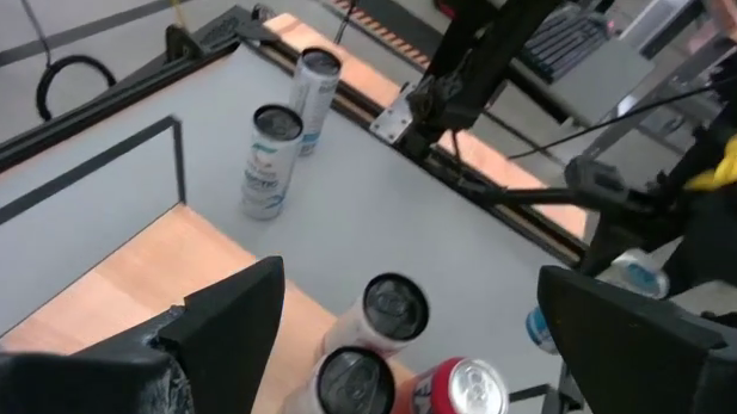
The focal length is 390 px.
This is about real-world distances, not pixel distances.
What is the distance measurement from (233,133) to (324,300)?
28.7 centimetres

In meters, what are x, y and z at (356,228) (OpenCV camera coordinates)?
(-0.017, 0.031, 0.557)

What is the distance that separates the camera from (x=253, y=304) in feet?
0.28

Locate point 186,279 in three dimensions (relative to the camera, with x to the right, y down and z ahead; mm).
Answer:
(-185, 74, 393)

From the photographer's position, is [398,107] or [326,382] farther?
[398,107]

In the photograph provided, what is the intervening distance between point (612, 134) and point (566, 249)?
1814mm

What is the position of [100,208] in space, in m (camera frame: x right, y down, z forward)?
(-0.238, 0.001, 0.344)

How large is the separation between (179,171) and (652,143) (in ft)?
8.99

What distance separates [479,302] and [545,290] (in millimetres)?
485

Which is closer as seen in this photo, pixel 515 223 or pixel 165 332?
pixel 165 332

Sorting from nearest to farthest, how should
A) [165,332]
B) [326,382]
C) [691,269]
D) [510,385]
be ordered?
[165,332] < [326,382] < [691,269] < [510,385]

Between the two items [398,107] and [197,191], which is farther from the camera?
[398,107]

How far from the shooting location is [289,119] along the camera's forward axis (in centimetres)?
42.4

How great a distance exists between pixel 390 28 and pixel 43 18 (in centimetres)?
182.7

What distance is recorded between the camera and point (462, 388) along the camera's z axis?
11.97 inches

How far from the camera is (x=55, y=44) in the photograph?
1.61m

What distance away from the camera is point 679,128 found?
213.2cm

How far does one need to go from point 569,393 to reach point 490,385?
0.29m

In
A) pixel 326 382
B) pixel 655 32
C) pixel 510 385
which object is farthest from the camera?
pixel 655 32

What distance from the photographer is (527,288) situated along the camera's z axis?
604mm

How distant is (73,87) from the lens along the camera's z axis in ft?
4.82

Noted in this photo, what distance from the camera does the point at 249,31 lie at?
2.301 ft

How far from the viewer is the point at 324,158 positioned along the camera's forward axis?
24.11 inches
